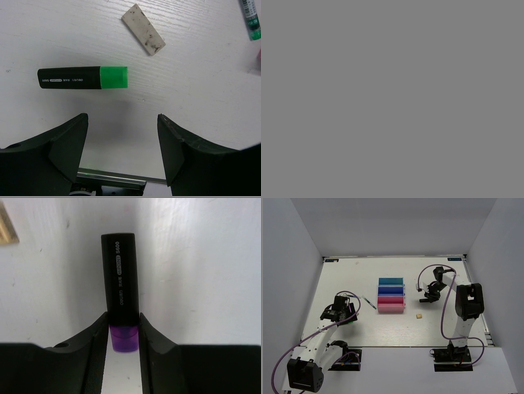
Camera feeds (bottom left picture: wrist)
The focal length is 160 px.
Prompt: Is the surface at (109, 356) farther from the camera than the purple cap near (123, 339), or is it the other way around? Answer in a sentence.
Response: As for the surface at (109, 356) and the purple cap near (123, 339), the farther away is the surface at (109, 356).

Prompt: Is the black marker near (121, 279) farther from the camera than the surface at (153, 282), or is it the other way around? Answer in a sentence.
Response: As for the black marker near (121, 279) and the surface at (153, 282), the farther away is the surface at (153, 282).

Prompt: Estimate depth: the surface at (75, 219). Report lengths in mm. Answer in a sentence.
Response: Measured from the camera, the surface at (75, 219) is 132 millimetres away.

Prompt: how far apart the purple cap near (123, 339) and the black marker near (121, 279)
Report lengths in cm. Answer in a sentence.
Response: Going straight from the purple cap near (123, 339) to the black marker near (121, 279) covers 5.1 centimetres.

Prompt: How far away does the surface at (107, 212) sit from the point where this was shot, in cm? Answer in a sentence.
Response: The distance from the camera to the surface at (107, 212) is 12.9 centimetres.

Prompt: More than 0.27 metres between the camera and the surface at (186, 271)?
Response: No

